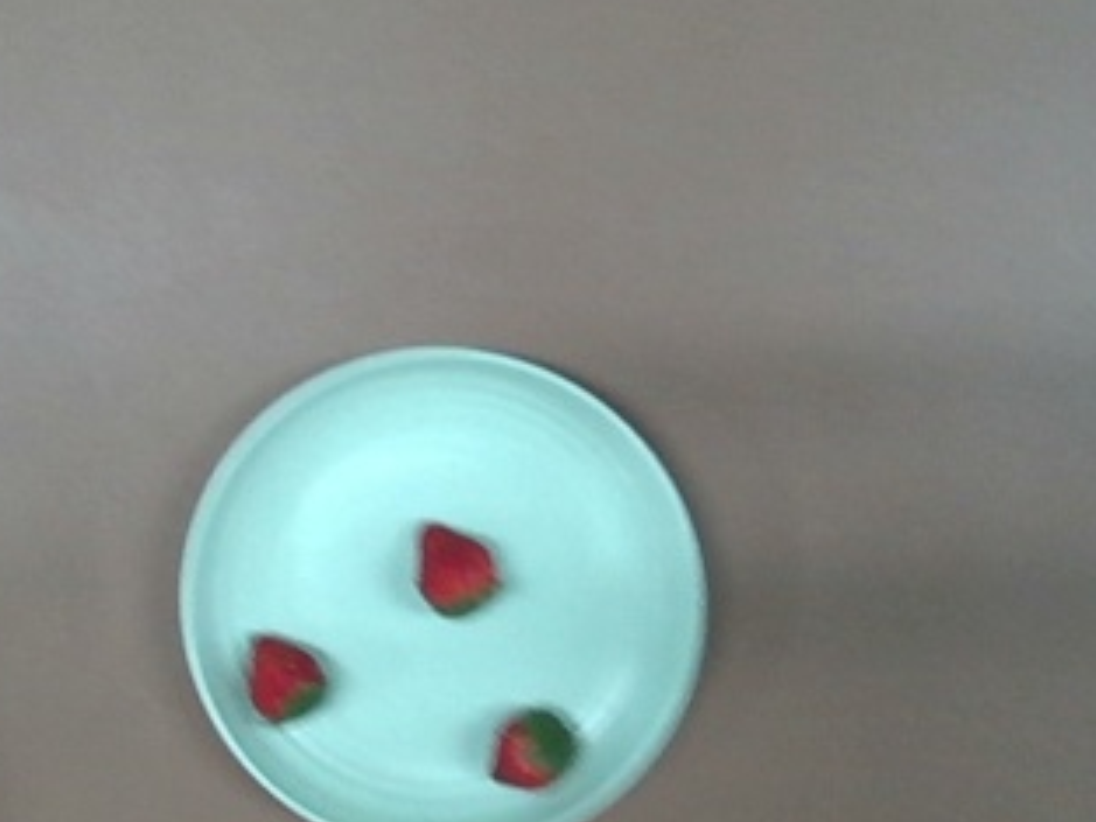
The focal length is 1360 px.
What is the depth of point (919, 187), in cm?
51.5
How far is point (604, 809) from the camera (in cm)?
55.5
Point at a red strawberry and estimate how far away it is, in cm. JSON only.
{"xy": [460, 582], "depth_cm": 51.3}
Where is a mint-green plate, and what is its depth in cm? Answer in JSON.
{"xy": [407, 438], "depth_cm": 53.0}
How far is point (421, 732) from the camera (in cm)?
54.7
